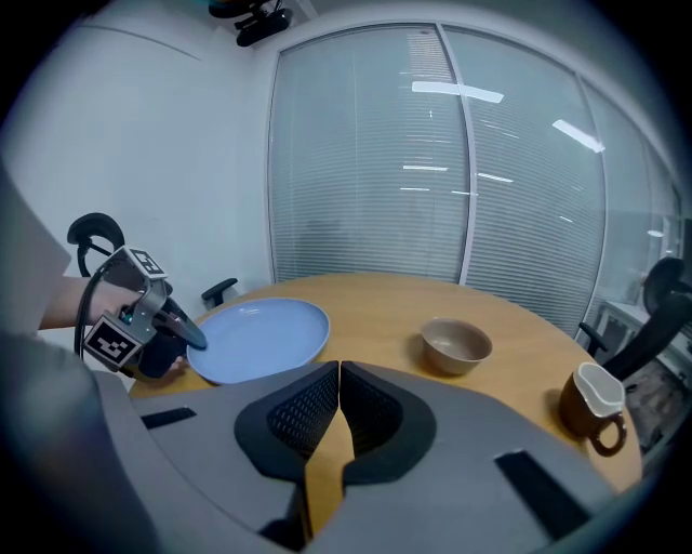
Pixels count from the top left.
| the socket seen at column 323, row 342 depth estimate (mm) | Not in frame |
| blinds pixel | column 368, row 163 |
